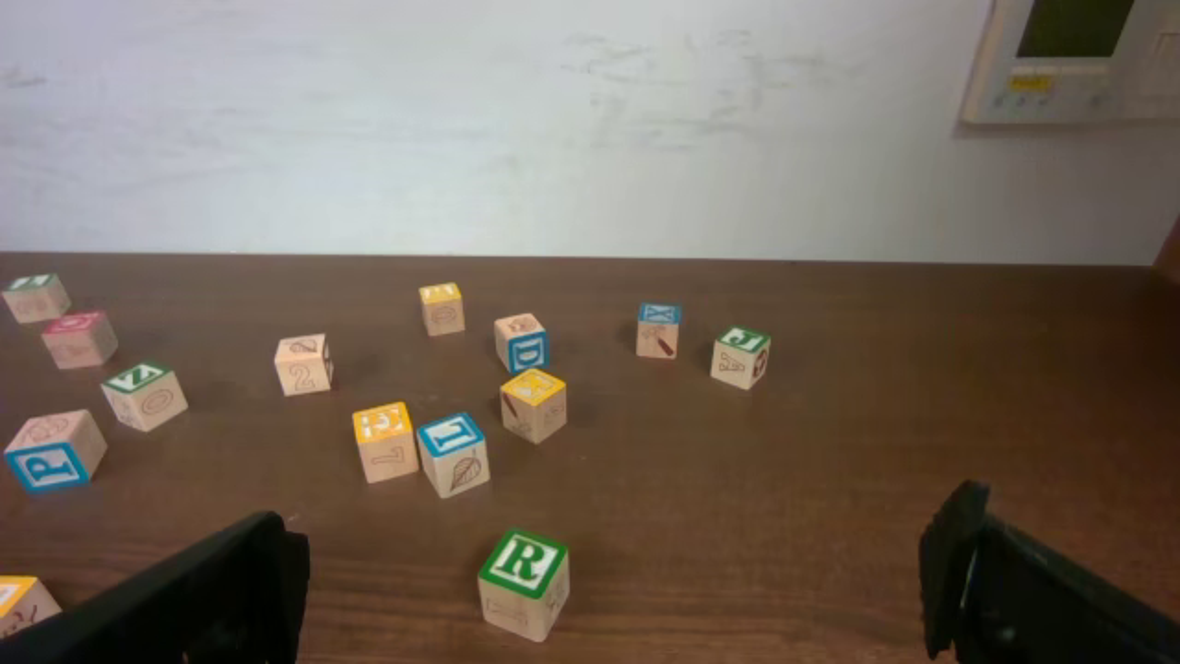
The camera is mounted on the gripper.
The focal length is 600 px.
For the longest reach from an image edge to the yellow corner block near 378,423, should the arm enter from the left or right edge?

right

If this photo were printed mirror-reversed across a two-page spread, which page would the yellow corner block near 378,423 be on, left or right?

right

